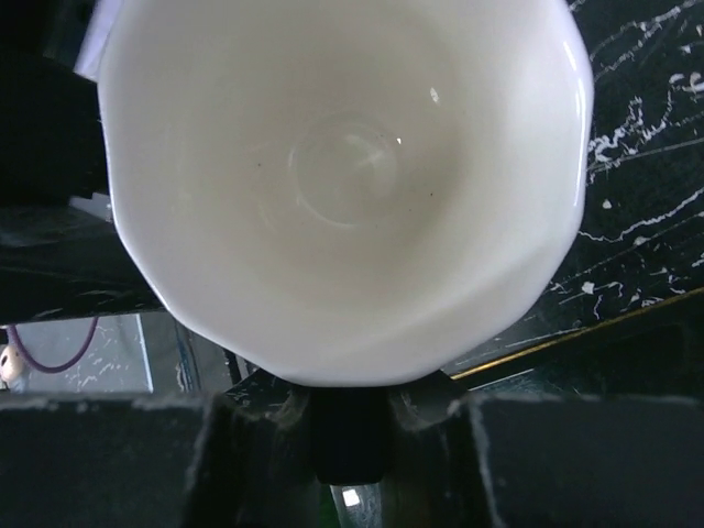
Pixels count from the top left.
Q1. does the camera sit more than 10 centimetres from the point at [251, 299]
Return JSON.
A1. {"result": false}

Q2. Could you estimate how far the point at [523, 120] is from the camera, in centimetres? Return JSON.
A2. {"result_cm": 7.7}

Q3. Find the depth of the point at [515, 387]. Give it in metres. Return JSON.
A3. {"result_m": 0.091}

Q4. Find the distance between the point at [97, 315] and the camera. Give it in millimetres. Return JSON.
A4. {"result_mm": 102}

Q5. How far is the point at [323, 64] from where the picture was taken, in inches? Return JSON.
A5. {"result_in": 3.4}

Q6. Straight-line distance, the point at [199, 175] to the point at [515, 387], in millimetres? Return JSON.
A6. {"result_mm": 78}

